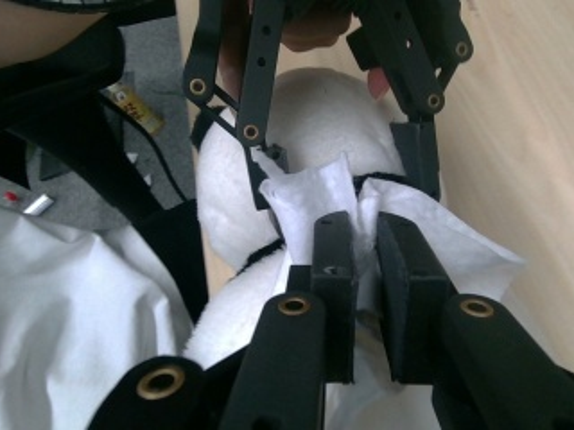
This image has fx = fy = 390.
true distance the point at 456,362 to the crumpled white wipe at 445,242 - 5.6 cm
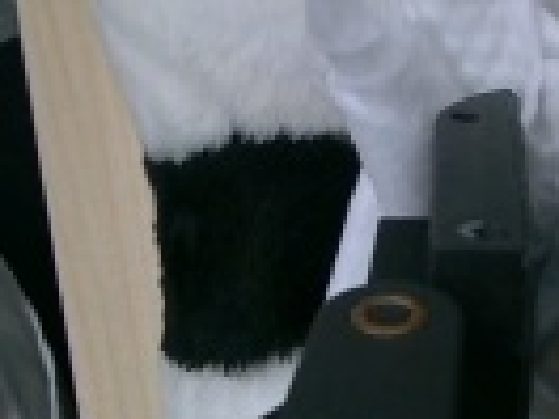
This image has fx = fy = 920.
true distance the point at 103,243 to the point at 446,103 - 19.6 cm
